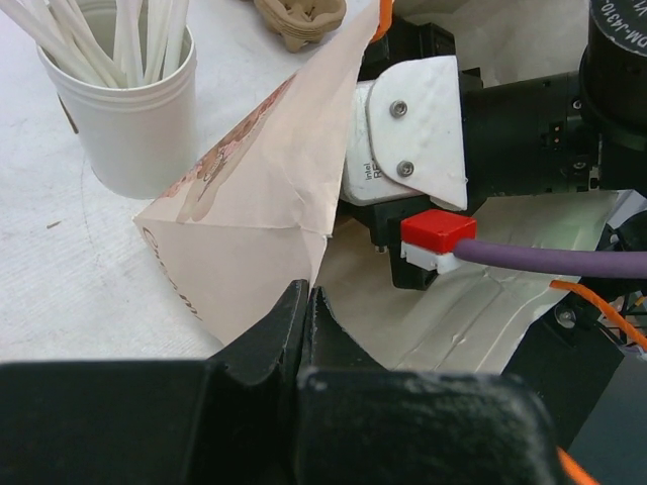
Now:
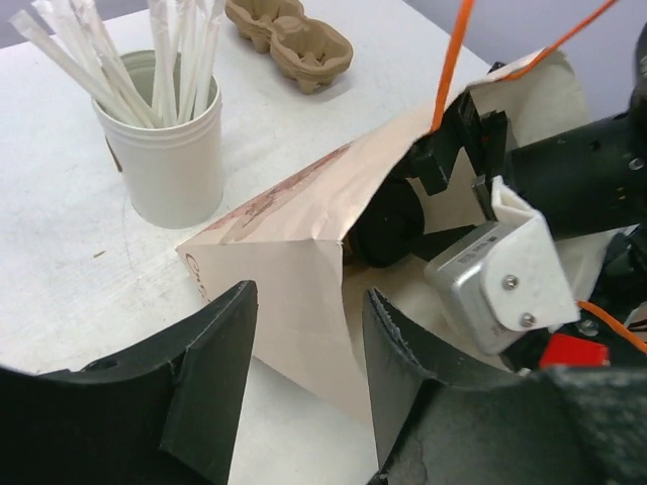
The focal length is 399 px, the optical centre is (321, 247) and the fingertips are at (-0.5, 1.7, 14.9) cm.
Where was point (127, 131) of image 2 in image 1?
[83, 90]
